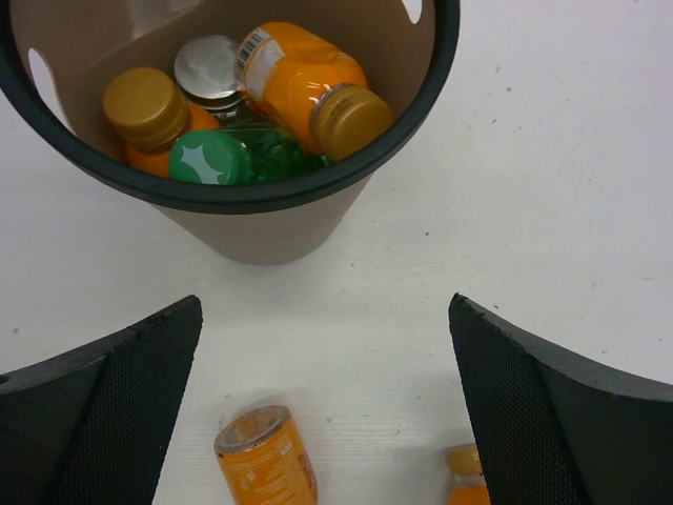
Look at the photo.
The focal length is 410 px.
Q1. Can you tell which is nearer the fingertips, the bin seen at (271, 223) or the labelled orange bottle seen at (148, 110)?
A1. The bin

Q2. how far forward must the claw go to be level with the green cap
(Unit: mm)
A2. About 54 mm

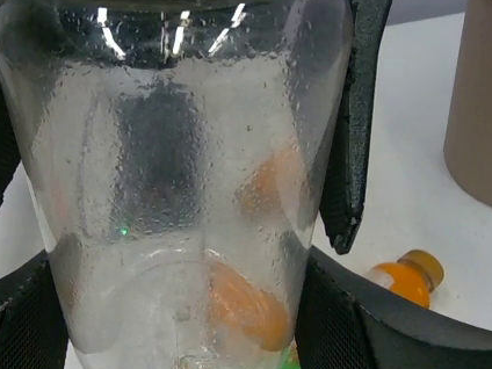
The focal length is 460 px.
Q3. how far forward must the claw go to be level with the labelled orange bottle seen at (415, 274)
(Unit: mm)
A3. About 114 mm

